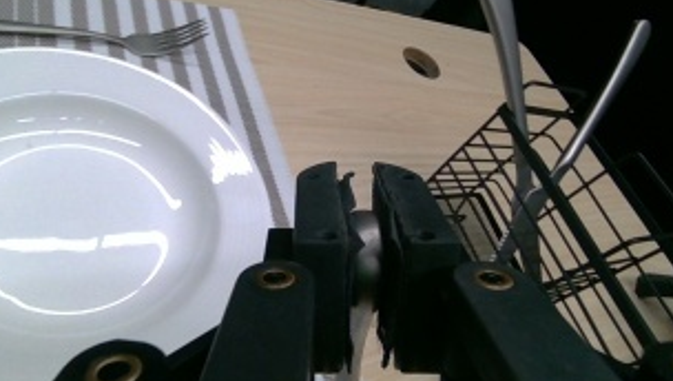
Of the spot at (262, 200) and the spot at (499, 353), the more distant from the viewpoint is the spot at (262, 200).
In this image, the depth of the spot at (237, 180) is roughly 29.4 cm.
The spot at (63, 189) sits 26.8 cm from the camera.
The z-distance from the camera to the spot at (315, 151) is 38.6 cm.
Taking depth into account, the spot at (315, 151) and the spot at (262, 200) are 10.6 cm apart.
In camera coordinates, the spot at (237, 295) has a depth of 6.6 cm.
